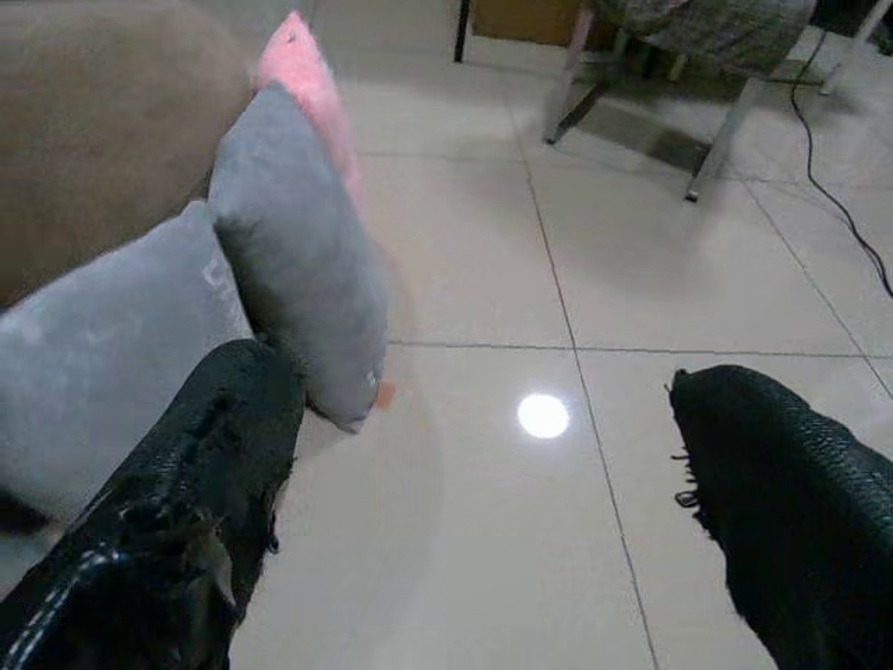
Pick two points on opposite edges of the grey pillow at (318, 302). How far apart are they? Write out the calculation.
True size ≈ 42.0 cm
Edges: (240, 119), (366, 414)
Size in the image = √((366 - 240)² + (414 - 119)²) = 321 px
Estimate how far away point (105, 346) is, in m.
0.420
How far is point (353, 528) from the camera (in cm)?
73.9
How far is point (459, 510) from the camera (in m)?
0.772
